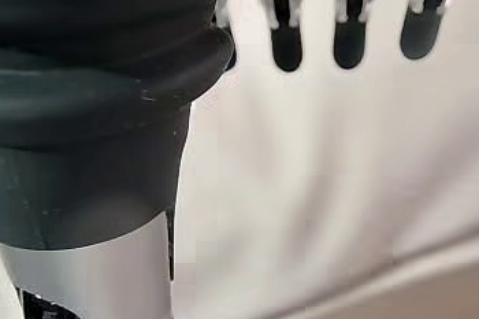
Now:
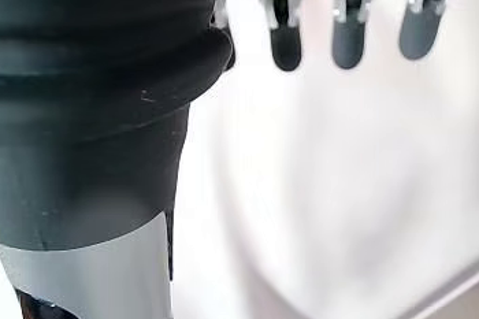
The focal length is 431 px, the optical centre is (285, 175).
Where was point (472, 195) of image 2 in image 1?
[303, 274]
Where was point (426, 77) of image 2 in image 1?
[287, 166]
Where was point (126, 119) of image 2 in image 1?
on the gripper
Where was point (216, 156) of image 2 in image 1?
hidden
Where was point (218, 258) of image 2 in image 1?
hidden
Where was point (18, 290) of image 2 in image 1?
on the gripper
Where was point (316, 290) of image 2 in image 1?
hidden
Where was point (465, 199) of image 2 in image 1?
[296, 276]
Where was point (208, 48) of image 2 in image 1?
on the gripper
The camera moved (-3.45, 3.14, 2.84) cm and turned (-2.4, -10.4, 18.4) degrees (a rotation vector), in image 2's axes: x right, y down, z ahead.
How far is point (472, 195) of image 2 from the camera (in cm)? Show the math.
Same point in image 1: (303, 274)
Lens distortion: small
Corrected for the turn = (303, 274) rotated by (2.4, 10.4, -18.4) degrees = (410, 235)
Parallax in x = 410 - 472 = -62 px
Pixels from centre = 410 - 285 = 125 px
Depth = (focal length * move right - pixels from centre * move ahead) / parallax = (431 * (-3.45) - 125 * 2.84) / (-62) = (-1486.95 - 355) / (-62) = -1841.95 / (-62) = 29.7 cm
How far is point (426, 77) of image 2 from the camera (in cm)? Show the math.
Same point in image 1: (287, 166)
Lens distortion: small
Corrected for the turn = (287, 166) rotated by (2.4, 10.4, -18.4) degrees = (359, 135)
Parallax in x = 359 - 426 = -67 px
Pixels from centre = 359 - 285 = 74 px
Depth = (focal length * move right - pixels from centre * move ahead) / parallax = (431 * (-3.45) - 74 * 2.84) / (-67) = (-1486.95 - 210.16) / (-67) = -1697.11 / (-67) = 25.3 cm
